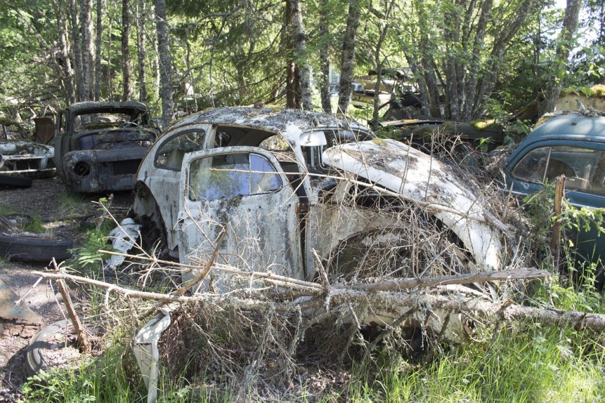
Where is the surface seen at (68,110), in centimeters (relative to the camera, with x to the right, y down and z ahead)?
(-448, -175, 898)

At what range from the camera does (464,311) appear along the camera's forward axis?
10.5ft

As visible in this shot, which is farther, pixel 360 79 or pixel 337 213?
pixel 360 79

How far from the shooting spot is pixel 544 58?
6.59 m

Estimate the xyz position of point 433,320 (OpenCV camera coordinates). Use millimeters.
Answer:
(946, 857, 3375)

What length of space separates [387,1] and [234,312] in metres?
6.33

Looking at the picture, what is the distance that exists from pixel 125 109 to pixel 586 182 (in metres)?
8.02

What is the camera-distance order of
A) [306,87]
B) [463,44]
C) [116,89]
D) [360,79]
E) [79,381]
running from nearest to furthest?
[79,381] → [306,87] → [463,44] → [360,79] → [116,89]

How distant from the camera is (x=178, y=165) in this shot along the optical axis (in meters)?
5.39

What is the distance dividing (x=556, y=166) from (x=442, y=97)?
6401mm

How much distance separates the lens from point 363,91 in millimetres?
14766

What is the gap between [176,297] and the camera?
3.19 meters

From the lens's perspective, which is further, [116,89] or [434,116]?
[116,89]

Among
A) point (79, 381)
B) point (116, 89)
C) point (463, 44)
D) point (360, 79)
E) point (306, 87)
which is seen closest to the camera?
point (79, 381)

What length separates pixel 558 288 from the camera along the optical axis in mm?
3611

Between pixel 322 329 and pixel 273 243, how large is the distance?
0.91m

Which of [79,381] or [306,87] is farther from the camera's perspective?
[306,87]

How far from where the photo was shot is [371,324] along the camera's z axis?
11.4ft

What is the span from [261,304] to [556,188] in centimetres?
255

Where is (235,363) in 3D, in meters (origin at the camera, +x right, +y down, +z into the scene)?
(-0.46, 1.12, 3.24)

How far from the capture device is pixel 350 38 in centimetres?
736

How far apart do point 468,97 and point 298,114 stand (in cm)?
588

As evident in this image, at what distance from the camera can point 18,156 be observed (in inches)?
386
